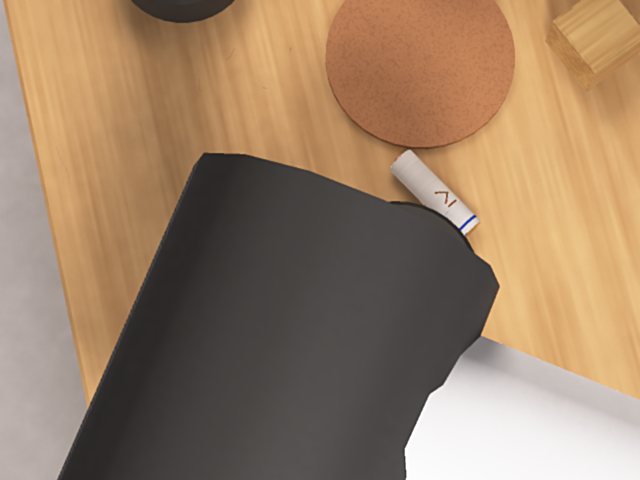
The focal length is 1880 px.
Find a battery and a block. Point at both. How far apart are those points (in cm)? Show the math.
Battery: pixel (433, 191), depth ≈ 91.1 cm
Block: pixel (595, 39), depth ≈ 90.8 cm
Gap across the image ≈ 10.7 cm
Depth gap = 91.1 − 90.8 = 0.3 cm
Total distance = √(gap across the image² + depth gap²) = √(10.7² + 0.3²) = 10.7 cm
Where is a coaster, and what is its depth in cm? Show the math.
Location: (420, 68)
Edge pixels: (327, 74), (512, 74)
Size in pixels = 512 − 327 = 185 px
True size ≈ 9.2 cm
Depth = focal length × true size ÷ size in pixels = 1880 × 9.2 ÷ 185 = 93.5 cm
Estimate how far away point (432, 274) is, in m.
0.385
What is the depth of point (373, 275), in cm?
38.0
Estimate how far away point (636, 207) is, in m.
0.924
